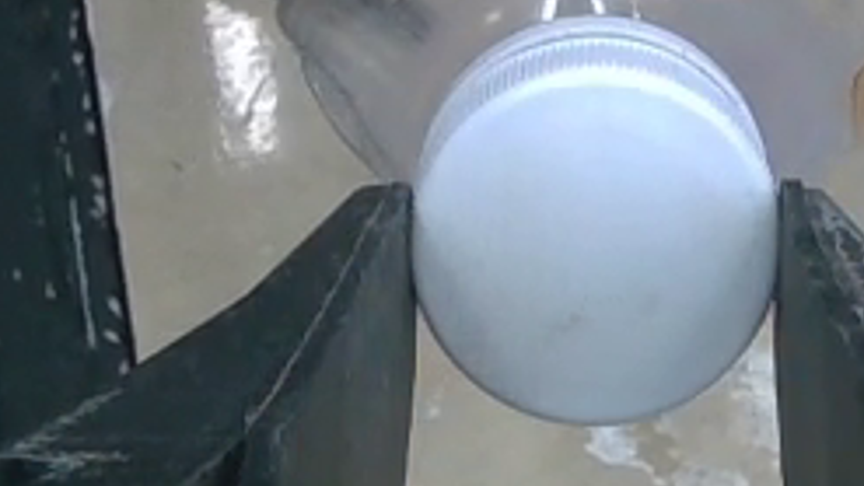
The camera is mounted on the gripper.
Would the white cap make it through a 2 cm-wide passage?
No
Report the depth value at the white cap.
Roughly 13.4 cm
